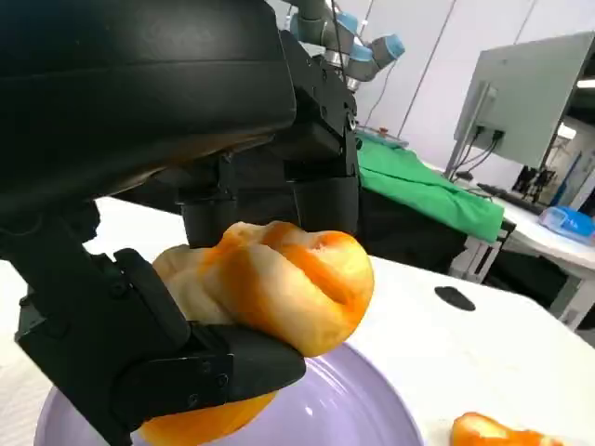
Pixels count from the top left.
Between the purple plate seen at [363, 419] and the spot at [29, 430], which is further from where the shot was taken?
purple plate seen at [363, 419]
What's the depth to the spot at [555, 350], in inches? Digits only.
18.5
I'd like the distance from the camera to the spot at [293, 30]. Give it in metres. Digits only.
1.040
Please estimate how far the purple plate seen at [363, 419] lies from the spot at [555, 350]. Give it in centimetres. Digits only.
37.1
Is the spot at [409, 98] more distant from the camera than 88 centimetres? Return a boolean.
true
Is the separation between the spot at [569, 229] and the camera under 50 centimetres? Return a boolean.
false
